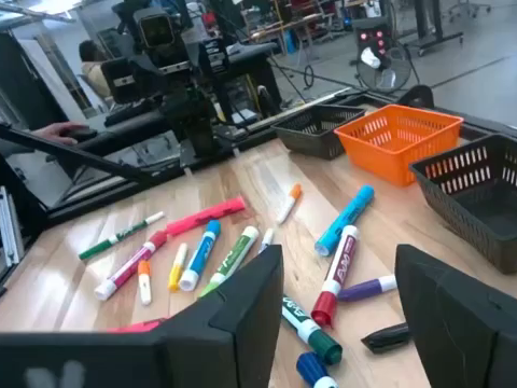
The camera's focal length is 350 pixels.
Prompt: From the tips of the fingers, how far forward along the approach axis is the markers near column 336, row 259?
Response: 200 mm

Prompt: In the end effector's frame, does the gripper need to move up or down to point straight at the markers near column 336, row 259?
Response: down

